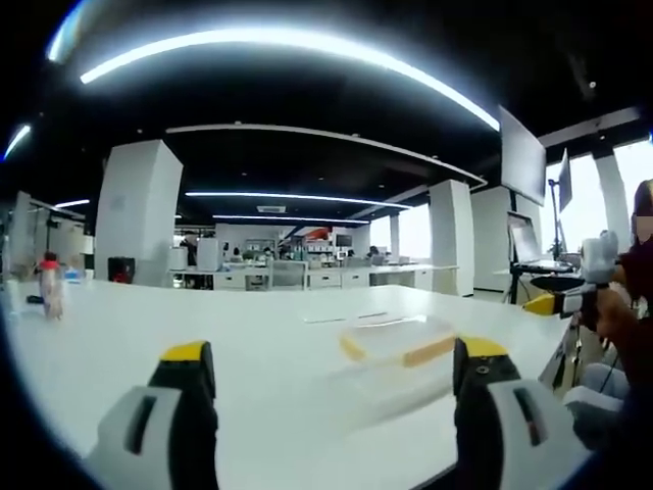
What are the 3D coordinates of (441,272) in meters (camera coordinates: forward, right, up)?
(4.224, 2.382, -0.597)

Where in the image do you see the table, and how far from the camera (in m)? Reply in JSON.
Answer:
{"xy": [255, 337], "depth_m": 0.496}

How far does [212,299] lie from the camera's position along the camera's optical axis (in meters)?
0.895

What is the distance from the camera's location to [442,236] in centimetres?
442.9

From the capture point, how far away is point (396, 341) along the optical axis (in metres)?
0.286

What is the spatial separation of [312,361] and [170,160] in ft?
11.973

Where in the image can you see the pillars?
(138, 209)

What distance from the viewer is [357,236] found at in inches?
261.65

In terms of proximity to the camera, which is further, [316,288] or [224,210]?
[224,210]

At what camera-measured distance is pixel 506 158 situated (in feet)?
1.974

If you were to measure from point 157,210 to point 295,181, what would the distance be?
3.030 meters

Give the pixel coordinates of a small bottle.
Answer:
[51,286]

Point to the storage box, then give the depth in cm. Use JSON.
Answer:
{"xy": [400, 342], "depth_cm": 28.1}

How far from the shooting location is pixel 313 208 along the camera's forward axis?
19.754 feet

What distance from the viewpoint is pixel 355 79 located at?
6.195ft

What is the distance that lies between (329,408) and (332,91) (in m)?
2.758

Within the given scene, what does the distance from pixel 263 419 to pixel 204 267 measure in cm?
256.0

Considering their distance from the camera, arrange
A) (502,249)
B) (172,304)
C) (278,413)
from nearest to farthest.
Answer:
1. (278,413)
2. (172,304)
3. (502,249)

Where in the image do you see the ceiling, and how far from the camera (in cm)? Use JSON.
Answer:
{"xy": [306, 112], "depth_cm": 246.9}

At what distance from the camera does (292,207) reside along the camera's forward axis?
5896 mm

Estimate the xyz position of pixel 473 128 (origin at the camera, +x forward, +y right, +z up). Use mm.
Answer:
(2494, 2262, 1844)

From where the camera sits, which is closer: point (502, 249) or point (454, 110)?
point (454, 110)
